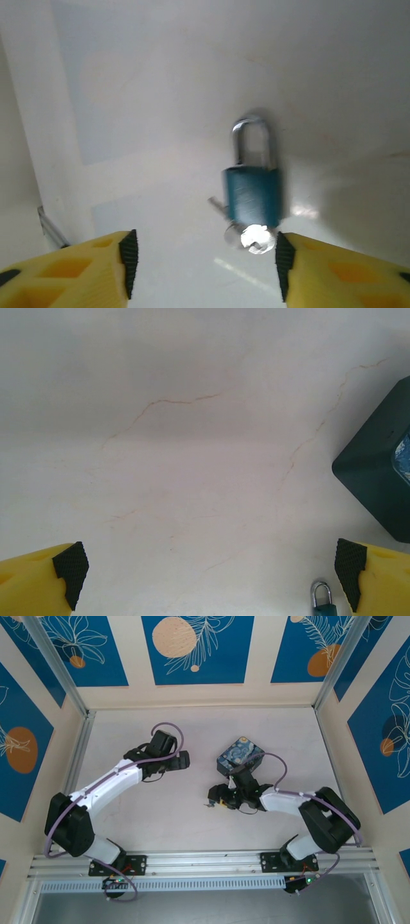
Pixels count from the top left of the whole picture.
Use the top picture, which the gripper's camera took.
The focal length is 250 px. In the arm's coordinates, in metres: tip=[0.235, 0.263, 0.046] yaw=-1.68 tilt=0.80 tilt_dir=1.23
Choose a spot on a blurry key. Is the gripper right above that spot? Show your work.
Blurry key: pixel (256, 239)
Spot straight below the gripper: (250, 217)
Error right in the image: about 0.001 m
Error up in the image: about -0.013 m
Image right, in the arm's axes = (cos(yaw), sin(yaw)) = (cos(-1.68), sin(-1.68)) = (-0.109, -0.994)
Image up, in the arm's axes = (-sin(yaw), cos(yaw)) = (0.994, -0.109)
Move = error right * image right + error up * image up = 0.001 * (-0.109, -0.994) + (-0.013) * (0.994, -0.109) = (-0.013, 0.000) m
Target = tip + move = (0.235, 0.263) + (-0.013, 0.000) = (0.222, 0.263) m
Length of the move = sqrt((-0.013)^2 + 0.000^2) = 0.013 m
Lined up (within 0.02 m)? 0.013 < 0.02, so yes
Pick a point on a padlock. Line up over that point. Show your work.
Padlock: pixel (252, 192)
Spot straight below the gripper: (250, 217)
Error right in the image: about 0.000 m
Error up in the image: about 0.012 m
Image right, in the arm's axes = (cos(yaw), sin(yaw)) = (cos(-1.68), sin(-1.68)) = (-0.109, -0.994)
Image up, in the arm's axes = (-sin(yaw), cos(yaw)) = (0.994, -0.109)
Move = error right * image right + error up * image up = 0.000 * (-0.109, -0.994) + 0.012 * (0.994, -0.109) = (0.012, -0.001) m
Target = tip + move = (0.235, 0.263) + (0.012, -0.001) = (0.247, 0.262) m
Length of the move = sqrt(0.012^2 + (-0.001)^2) = 0.012 m
Lined up before moving (within 0.02 m)? 0.012 < 0.02, so yes
